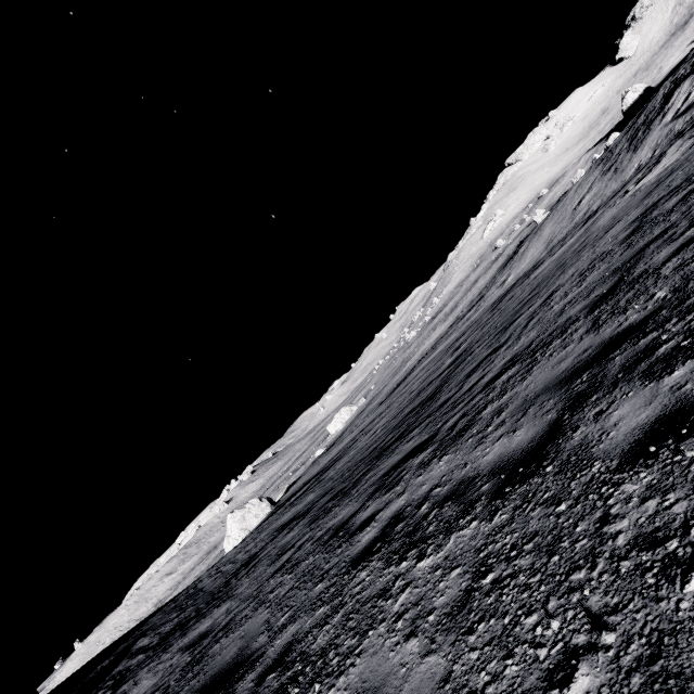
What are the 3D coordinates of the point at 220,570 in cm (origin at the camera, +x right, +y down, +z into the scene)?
(-539, 956, 1481)

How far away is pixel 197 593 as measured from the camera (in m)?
13.9

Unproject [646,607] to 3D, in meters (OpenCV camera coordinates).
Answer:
(1.12, 0.98, 1.30)

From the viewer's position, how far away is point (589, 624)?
1.41 meters

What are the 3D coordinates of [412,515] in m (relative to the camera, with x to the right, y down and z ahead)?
(0.74, 1.91, 3.94)

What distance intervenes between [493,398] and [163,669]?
8.79m

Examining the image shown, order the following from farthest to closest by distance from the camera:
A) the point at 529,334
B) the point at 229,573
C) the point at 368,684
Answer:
the point at 229,573, the point at 529,334, the point at 368,684

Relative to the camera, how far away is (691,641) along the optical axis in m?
1.12

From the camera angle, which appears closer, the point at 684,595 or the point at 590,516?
the point at 684,595

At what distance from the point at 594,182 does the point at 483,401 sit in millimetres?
29085

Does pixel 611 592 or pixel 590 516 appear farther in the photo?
pixel 590 516

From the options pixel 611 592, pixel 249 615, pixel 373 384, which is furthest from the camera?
pixel 373 384

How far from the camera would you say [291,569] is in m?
6.26

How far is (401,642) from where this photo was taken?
2.21 meters

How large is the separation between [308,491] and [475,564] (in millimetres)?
16735

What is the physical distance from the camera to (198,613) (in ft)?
33.8

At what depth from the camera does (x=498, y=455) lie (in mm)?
3520

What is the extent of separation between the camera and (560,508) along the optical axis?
214cm

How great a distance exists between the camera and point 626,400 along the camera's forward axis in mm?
2584

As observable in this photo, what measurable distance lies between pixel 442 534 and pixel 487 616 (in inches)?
46.4

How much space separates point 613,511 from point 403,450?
5910 mm

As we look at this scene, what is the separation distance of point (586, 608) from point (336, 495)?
28.9 ft

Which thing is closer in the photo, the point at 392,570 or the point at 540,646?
the point at 540,646
